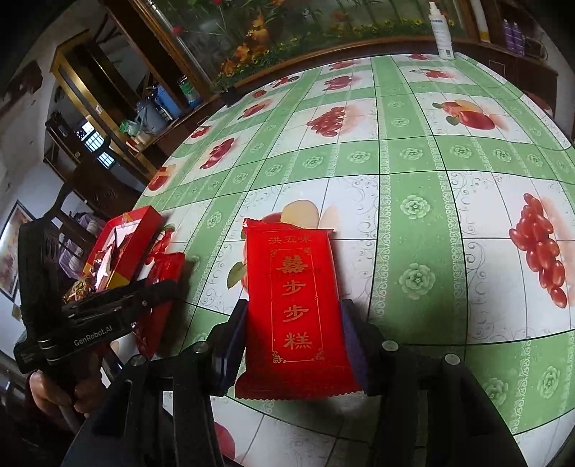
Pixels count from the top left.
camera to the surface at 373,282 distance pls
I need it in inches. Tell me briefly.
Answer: Looking through the camera, the surface at 373,282 is about 5.1 inches away.
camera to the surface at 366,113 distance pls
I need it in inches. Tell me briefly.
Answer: Looking through the camera, the surface at 366,113 is about 9.5 inches away.
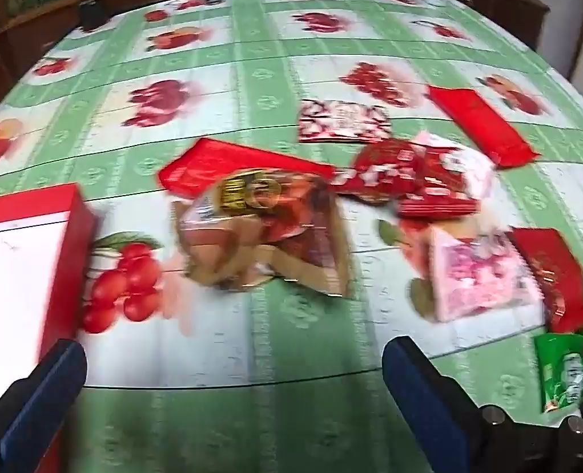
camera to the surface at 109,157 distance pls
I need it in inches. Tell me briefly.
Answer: Looking through the camera, the surface at 109,157 is about 9.9 inches away.
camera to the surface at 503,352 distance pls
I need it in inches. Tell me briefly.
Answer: Looking through the camera, the surface at 503,352 is about 6.4 inches away.
